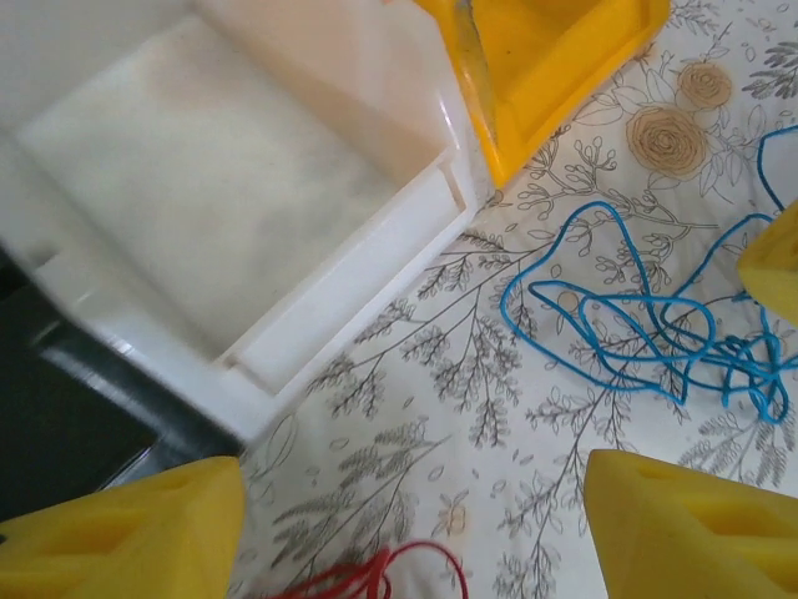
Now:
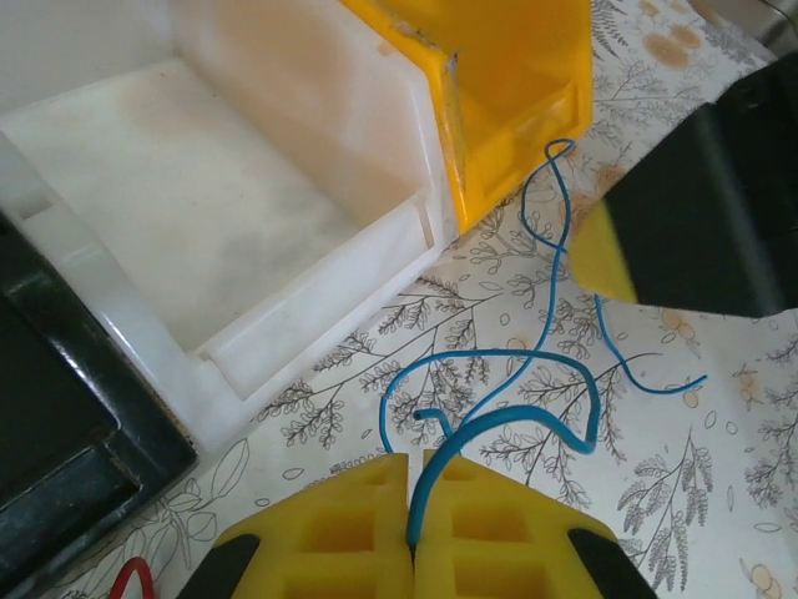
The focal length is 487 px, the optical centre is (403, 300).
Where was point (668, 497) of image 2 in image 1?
[738, 457]
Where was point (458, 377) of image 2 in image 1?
[502, 339]
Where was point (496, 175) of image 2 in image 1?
[540, 112]
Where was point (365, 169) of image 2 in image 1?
[389, 126]
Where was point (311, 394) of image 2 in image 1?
[352, 367]
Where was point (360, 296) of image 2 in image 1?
[387, 274]
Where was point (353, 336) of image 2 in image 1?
[392, 304]
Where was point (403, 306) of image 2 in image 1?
[443, 266]
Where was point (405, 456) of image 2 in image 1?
on the gripper
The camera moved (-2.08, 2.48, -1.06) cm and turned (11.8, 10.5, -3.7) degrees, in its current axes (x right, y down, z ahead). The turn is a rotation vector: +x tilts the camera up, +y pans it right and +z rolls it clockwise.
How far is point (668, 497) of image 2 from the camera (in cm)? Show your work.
Same point in image 1: (738, 457)
Lens distortion: small
Corrected for the turn = (738, 457) rotated by (-11.8, -10.5, 3.7) degrees = (630, 573)
Shift in y = 573 - 497 = 76 px
Pixels from centre = 573 - 300 = 273 px
Depth = (focal length · move down - pixels from centre · move ahead) / shift = (487 · 2.48 - 273 · (-1.06)) / 76 = (1207.76 - (-289.38)) / 76 = 1497.14 / 76 = 19.7 cm
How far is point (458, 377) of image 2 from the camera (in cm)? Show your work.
Same point in image 1: (502, 339)
Lens distortion: small
Corrected for the turn = (502, 339) rotated by (-11.8, -10.5, 3.7) degrees = (407, 445)
Shift in y = 445 - 377 = 68 px
Pixels from centre = 445 - 300 = 145 px
Depth = (focal length · move down - pixels from centre · move ahead) / shift = (487 · 2.48 - 145 · (-1.06)) / 68 = (1207.76 - (-153.7)) / 68 = 1361.46 / 68 = 20.0 cm
